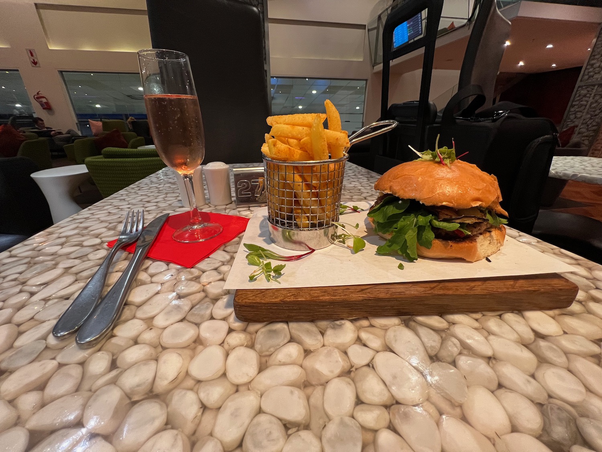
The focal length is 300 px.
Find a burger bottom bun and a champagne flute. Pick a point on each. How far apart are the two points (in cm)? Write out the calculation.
Burger bottom bun: pixel (462, 246), depth ≈ 26.3 cm
Champagne flute: pixel (175, 126), depth ≈ 31.4 cm
Difference in the image plane ≈ 30.2 cm
Depth difference = 31.4 - 26.3 = 5.1 cm
Total distance = sqrt(difference in the image plane^2 + depth difference^2) = sqrt(30.2^2 + 5.1^2) = 30.6 cm
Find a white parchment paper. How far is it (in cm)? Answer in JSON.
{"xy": [379, 264], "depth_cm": 25.9}
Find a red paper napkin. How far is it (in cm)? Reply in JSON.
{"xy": [191, 249], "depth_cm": 30.4}
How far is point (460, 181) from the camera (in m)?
0.274
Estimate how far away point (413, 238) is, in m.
0.265
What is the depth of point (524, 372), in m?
0.179
